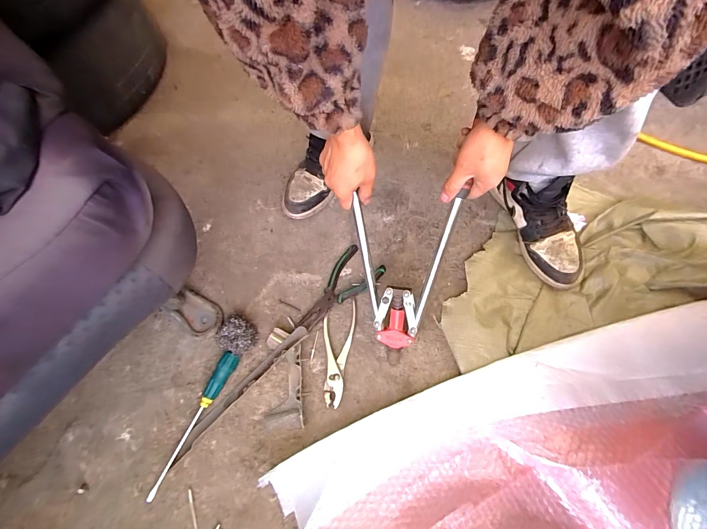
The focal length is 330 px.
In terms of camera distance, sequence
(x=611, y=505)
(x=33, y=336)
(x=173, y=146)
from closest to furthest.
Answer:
(x=33, y=336), (x=611, y=505), (x=173, y=146)

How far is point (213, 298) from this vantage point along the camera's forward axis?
62.7 cm

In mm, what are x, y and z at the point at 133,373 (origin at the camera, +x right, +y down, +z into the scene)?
(-385, 191, 577)

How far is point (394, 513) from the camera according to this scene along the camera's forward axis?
0.45 metres

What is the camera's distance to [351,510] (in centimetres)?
45.0

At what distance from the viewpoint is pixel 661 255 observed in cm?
57.5

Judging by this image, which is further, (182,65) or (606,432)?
(182,65)

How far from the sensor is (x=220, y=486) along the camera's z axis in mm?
500

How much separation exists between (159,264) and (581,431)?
0.60 metres

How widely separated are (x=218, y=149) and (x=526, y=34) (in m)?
0.70

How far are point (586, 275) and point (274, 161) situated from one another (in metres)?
0.68

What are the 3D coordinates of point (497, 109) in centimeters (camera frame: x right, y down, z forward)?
(14.7, -16.0, 33.8)

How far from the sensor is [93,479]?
0.51 m

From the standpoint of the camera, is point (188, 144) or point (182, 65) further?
point (182, 65)

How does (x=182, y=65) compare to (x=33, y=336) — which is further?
(x=182, y=65)

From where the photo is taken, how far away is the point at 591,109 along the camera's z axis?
0.957 feet

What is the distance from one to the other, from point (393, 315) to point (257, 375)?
0.25 meters

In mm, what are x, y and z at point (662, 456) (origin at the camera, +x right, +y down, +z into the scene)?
(398, 248, 426)

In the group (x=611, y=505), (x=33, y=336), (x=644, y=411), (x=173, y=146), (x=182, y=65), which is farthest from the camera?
(x=182, y=65)

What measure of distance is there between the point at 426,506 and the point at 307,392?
0.23 m

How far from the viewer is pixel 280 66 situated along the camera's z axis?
1.037 feet

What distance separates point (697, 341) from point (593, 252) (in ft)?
0.64

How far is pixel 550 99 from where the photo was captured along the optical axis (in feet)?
0.99
